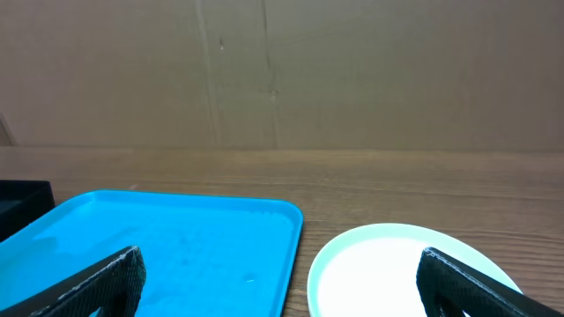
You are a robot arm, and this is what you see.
Please verify whether the lens is less than 94 cm from point (227, 121). Yes or no?
yes
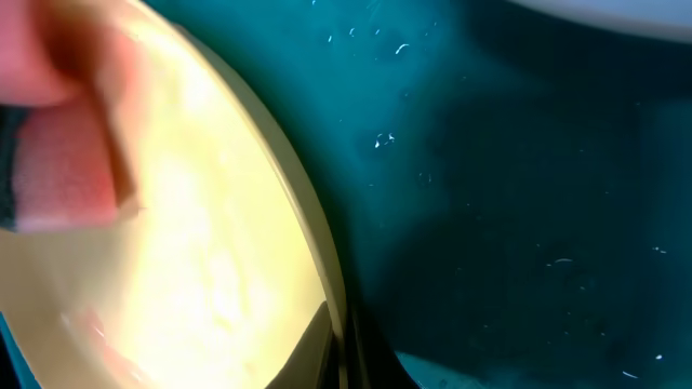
Please verify whether the lens is less than 4 cm from point (165, 160). Yes or no?
no
